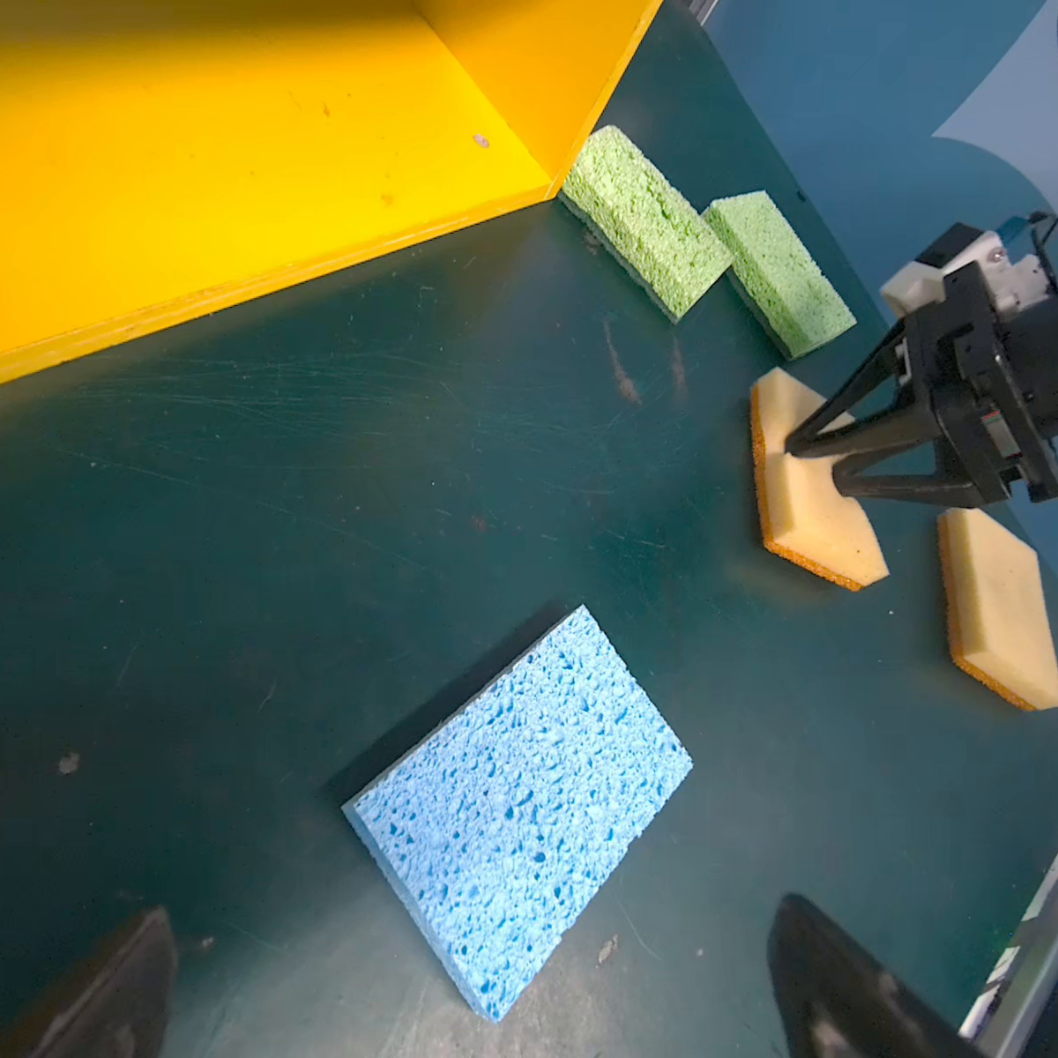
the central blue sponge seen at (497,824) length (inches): 4.6
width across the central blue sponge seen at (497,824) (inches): 2.9
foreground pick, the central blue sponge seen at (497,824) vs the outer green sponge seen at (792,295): central blue sponge
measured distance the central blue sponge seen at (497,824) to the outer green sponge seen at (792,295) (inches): 14.9
